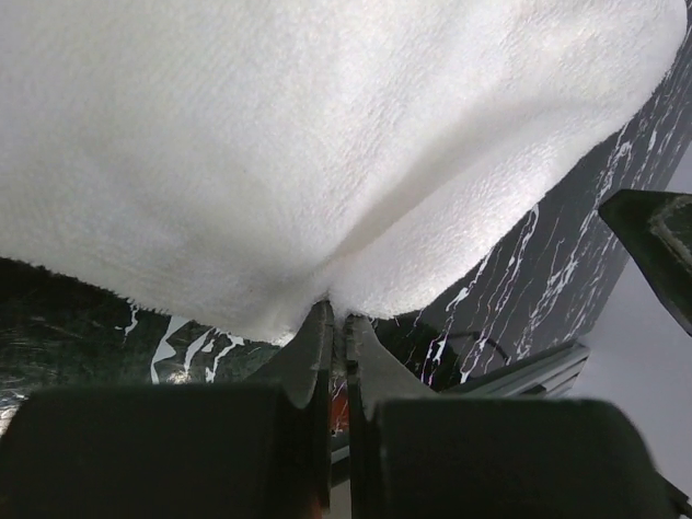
1. Of the spot at pixel (314, 69) and the spot at pixel (612, 331), which is a longer way from the camera?
The spot at pixel (612, 331) is deeper.
2. i need the depth for the spot at pixel (93, 248)
About 9.9 centimeters.
3. Distance of the spot at pixel (661, 389) from camera < 88 centimeters? Write 1 for yes and 0 for no.
1
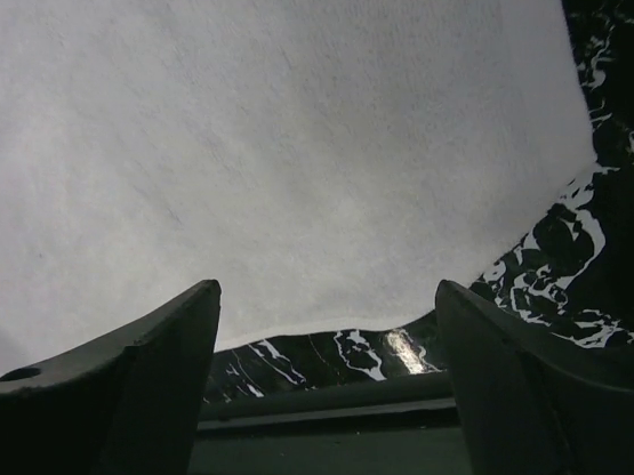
4. Of the spot at pixel (147, 327) and the spot at pixel (111, 43), which is a longer way from the camera?
The spot at pixel (111, 43) is deeper.
5. i need the depth for the spot at pixel (486, 82)
About 14.8 centimeters.
6. Distance of the spot at pixel (567, 319) from camera < 9 centimeters? Write 1 for yes and 0 for no.
0
